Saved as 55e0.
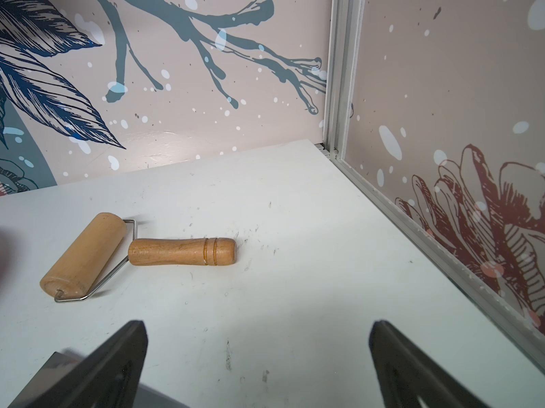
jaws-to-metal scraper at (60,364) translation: Left by 170 millimeters, down by 116 millimeters, forward by 53 millimeters.
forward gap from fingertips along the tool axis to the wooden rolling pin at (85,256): 135 millimeters.
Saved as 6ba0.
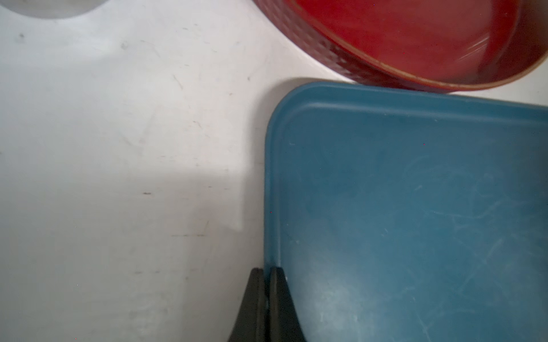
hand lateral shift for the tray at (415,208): Right by 85 millimeters.
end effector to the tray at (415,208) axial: 28 millimeters.
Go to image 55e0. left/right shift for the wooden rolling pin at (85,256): Left by 190 millimeters.
